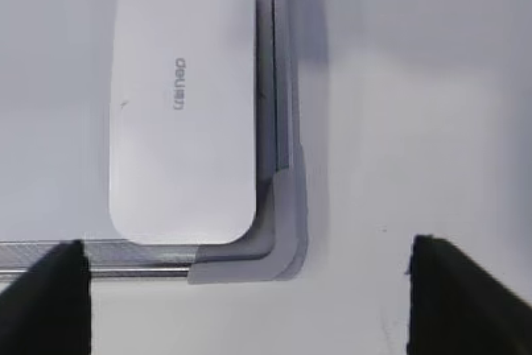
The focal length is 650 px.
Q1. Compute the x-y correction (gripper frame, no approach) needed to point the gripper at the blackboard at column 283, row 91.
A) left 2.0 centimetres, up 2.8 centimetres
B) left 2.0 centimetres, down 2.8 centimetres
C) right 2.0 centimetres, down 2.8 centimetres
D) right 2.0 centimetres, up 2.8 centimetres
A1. C

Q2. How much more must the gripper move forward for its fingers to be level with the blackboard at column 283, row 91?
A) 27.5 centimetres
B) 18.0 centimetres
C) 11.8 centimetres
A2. B

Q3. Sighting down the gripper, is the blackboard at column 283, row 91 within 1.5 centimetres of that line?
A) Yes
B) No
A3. B

